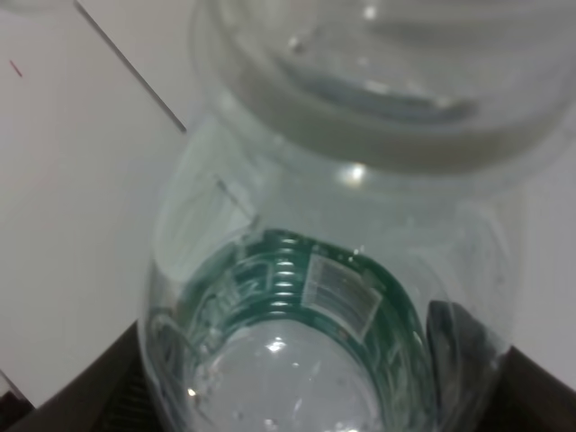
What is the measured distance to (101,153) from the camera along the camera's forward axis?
0.342 m

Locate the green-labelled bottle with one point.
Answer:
[315,297]

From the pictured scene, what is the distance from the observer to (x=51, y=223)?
0.384 m

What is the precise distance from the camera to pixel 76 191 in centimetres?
36.6

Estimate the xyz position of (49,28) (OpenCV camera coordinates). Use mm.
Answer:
(-139, -112, 322)

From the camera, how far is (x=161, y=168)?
0.321 m

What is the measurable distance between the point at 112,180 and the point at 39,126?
0.065m

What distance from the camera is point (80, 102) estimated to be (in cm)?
33.3

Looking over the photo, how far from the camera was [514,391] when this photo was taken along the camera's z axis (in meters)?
0.110

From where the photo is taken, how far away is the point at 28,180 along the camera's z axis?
15.02 inches

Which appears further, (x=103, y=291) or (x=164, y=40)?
(x=103, y=291)

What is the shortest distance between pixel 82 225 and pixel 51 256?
0.134 ft

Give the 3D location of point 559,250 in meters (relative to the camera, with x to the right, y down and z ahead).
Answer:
(0.127, 0.014, 0.254)

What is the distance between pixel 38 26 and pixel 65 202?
113mm

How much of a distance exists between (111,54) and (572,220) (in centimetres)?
25.3

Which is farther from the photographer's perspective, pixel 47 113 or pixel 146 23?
pixel 47 113

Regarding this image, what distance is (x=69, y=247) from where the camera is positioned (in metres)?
0.382
